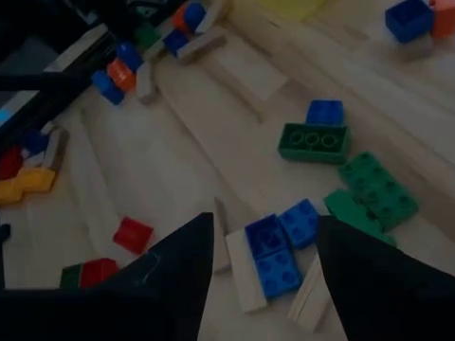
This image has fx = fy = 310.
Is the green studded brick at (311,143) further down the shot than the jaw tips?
No.
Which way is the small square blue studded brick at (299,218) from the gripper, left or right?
Right.
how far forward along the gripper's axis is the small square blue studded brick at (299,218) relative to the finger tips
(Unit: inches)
Around 5.7 in.
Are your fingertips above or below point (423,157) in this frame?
Below.
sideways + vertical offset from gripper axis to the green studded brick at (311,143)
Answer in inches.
Right 2.3 in, then down 1.0 in.
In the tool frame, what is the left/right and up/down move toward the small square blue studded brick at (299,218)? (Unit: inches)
Right 1.6 in, then down 3.1 in.
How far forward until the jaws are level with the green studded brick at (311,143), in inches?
Around 7.9 in.
